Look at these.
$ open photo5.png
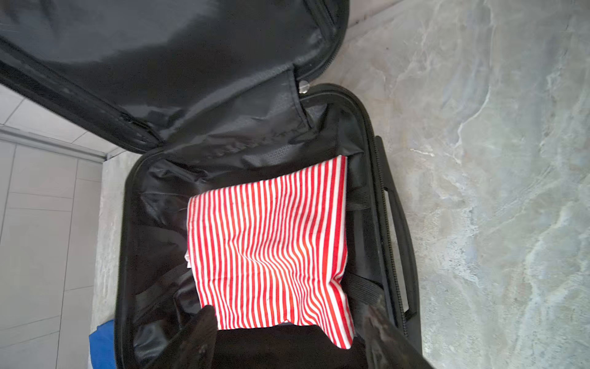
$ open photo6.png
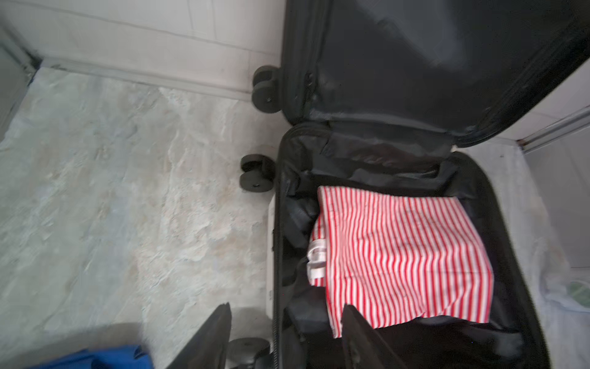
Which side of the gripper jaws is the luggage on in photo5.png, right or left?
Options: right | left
left
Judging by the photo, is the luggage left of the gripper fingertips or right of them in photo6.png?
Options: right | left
right
